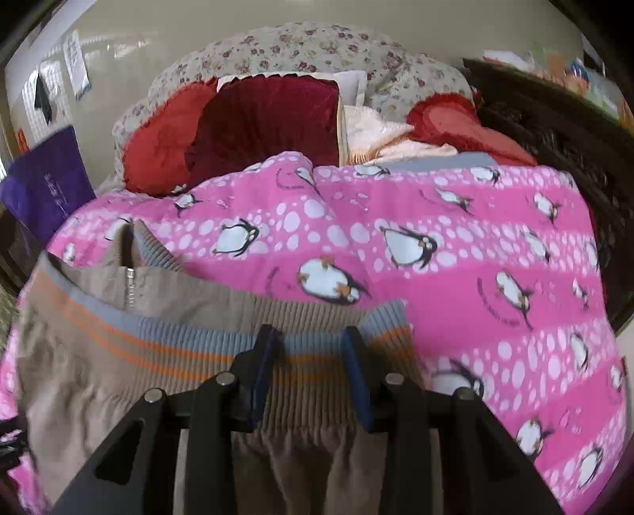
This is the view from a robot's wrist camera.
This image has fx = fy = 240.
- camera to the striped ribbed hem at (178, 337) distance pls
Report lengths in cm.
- ~11.8 centimeters
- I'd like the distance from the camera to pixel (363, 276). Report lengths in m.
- ~0.169 meters
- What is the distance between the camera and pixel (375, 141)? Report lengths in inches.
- ~16.4 inches
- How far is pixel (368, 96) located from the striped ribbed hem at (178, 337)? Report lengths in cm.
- ~71.3 centimeters
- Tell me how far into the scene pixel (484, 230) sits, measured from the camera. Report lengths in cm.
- ~20.6 centimeters
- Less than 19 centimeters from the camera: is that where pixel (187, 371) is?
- Yep
